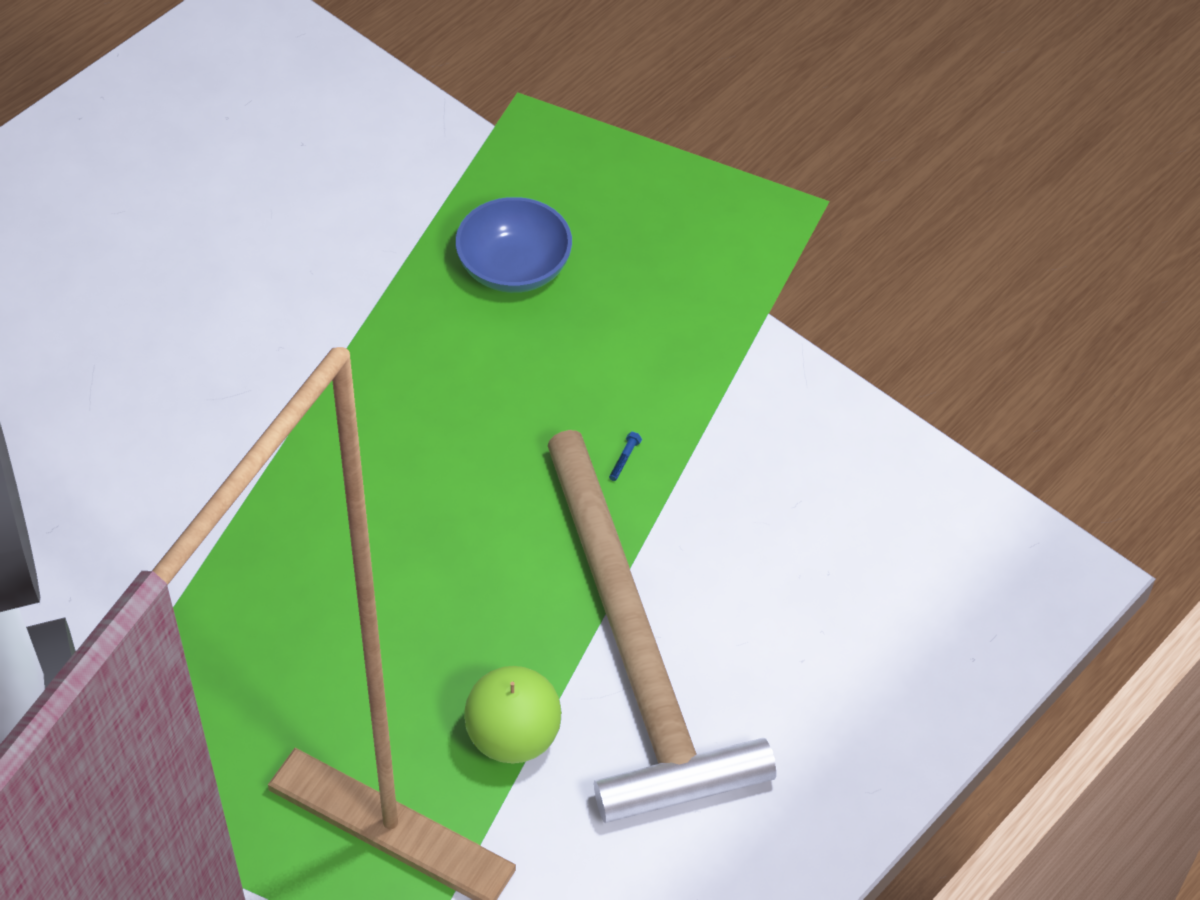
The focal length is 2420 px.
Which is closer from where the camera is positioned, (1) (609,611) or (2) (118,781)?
(2) (118,781)

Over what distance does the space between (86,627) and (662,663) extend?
0.37 m

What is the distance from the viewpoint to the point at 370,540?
160.9 cm

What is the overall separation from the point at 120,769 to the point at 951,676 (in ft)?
2.18

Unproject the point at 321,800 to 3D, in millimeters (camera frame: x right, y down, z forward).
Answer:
(-171, 215, 1481)

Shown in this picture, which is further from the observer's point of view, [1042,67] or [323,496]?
[1042,67]

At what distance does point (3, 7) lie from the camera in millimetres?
3127

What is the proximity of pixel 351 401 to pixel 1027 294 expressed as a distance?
1869 millimetres

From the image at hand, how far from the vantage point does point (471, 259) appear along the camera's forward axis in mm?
1740

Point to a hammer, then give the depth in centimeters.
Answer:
(645, 667), 152.6 centimeters

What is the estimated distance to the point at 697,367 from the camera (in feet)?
5.58

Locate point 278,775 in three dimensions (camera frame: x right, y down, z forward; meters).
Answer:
(-0.198, 0.201, 1.491)

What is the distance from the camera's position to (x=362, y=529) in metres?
1.21

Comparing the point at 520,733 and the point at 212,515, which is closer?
the point at 212,515

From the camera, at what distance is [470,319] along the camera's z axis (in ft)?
5.65

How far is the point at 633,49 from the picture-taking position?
10.186 feet

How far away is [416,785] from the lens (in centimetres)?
150.2

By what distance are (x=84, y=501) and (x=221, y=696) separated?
0.601 feet
